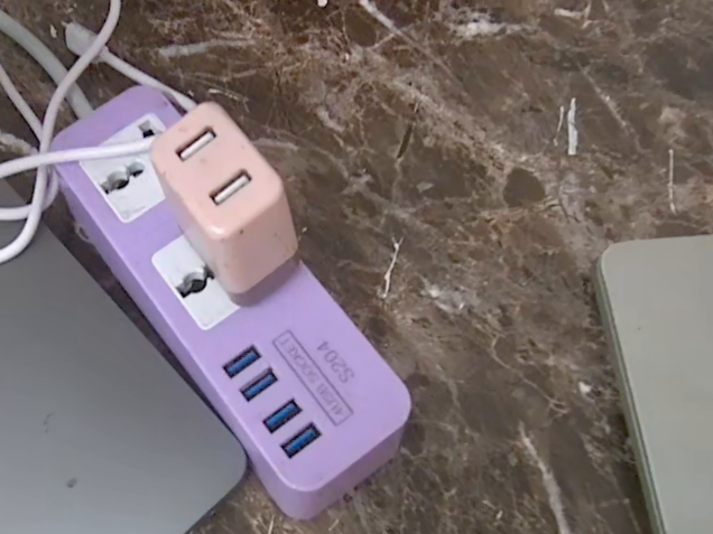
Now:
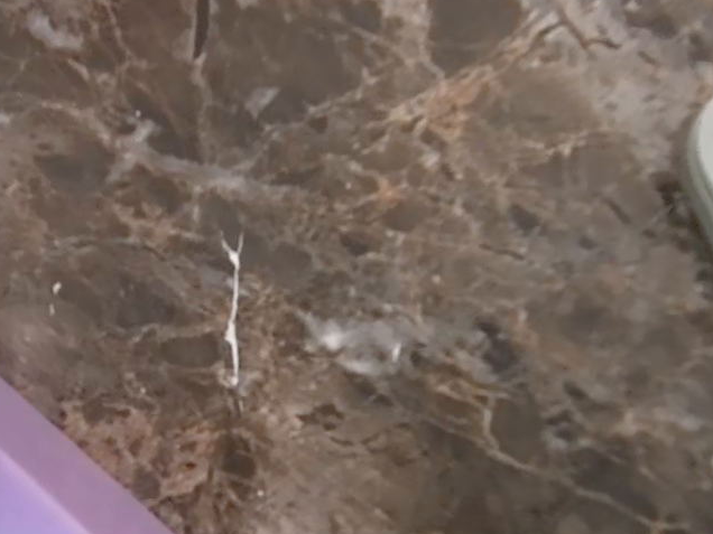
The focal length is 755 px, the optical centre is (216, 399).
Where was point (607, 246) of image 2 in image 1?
[557, 293]
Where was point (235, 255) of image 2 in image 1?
[397, 245]
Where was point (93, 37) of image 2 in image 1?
[349, 130]
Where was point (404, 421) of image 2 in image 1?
[458, 334]
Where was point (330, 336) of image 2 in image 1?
[433, 291]
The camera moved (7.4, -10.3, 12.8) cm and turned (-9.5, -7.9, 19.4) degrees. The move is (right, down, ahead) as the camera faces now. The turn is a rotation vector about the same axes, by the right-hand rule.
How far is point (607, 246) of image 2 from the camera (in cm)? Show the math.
Same point in image 1: (557, 293)
Lens distortion: small, but non-square pixels can throw off triangulation
Depth ≈ 11.8 cm
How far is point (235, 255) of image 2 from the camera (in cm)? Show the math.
Same point in image 1: (397, 245)
Lens distortion: small, but non-square pixels can throw off triangulation
Depth ≈ 13.6 cm
